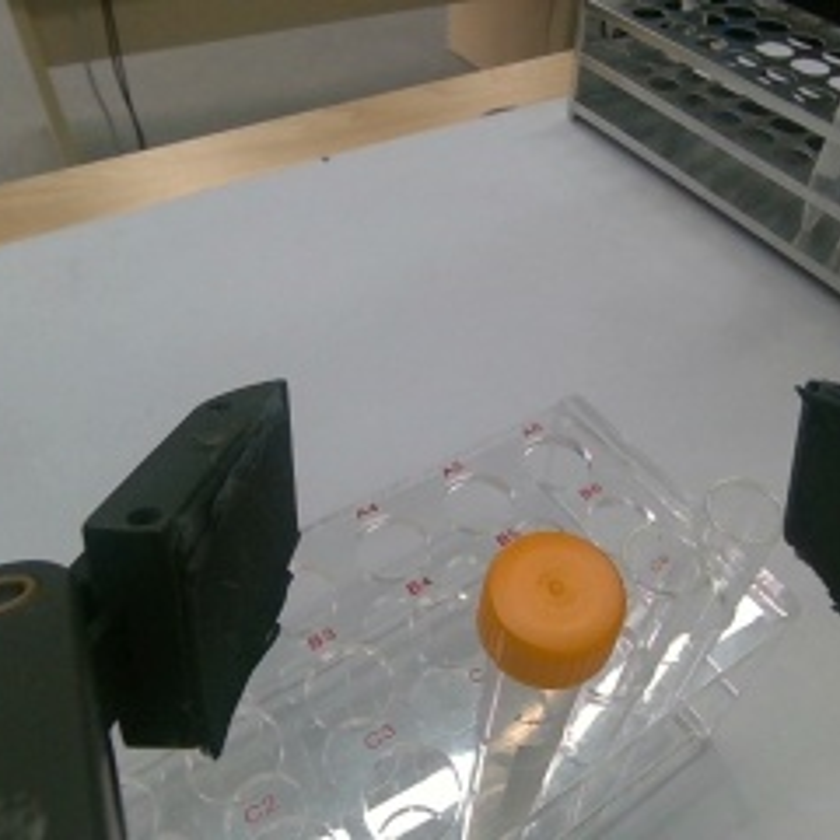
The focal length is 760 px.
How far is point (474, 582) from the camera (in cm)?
17.0
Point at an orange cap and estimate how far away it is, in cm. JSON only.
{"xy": [551, 617], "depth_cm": 10.5}
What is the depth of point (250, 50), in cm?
222.6
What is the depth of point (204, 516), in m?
0.07
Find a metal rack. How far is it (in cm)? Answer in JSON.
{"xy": [708, 75], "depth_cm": 37.6}
